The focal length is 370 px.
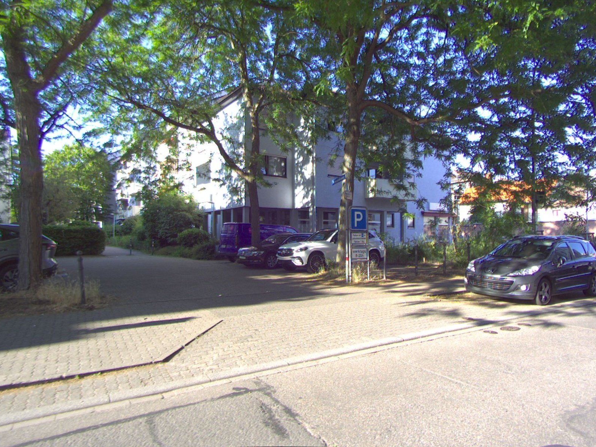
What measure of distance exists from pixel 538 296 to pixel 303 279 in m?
5.80

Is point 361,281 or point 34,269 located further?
point 361,281

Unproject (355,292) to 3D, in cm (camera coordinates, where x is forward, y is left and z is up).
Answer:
(884, -136, -159)

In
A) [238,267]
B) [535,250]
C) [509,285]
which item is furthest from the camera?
[238,267]

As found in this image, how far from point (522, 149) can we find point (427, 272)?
5031 millimetres

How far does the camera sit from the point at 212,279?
10.9 metres

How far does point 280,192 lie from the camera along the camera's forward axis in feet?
77.0

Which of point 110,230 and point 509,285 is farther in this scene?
point 110,230

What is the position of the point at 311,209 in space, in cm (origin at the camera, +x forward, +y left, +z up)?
(2238, -80, 81)

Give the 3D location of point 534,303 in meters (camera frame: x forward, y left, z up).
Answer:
(8.16, -5.12, -1.68)

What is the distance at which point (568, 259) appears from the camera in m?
9.15

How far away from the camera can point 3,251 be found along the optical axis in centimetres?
797

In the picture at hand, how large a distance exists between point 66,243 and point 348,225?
18373mm

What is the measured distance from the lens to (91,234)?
21.9 metres

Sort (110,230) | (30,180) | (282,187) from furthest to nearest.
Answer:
(110,230) → (282,187) → (30,180)

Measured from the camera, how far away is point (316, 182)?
22.7m

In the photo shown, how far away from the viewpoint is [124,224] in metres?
39.7

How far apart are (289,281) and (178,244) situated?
15974 mm

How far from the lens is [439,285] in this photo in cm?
991

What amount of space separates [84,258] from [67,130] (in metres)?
6.67

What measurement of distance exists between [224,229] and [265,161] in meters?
6.32

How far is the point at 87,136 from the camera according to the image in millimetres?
18825

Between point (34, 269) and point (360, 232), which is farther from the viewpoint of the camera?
point (360, 232)
